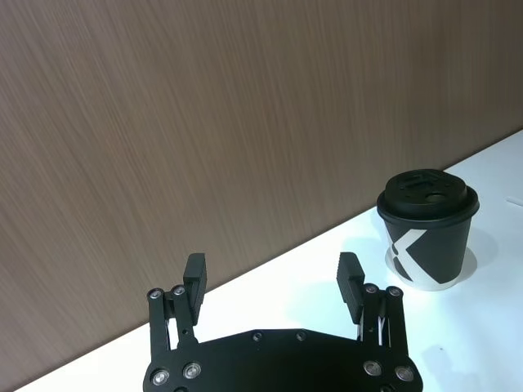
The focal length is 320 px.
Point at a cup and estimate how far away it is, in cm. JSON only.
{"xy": [431, 249], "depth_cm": 30.1}
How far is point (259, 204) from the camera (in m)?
0.425
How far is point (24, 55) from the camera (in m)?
0.281
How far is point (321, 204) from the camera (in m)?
0.470
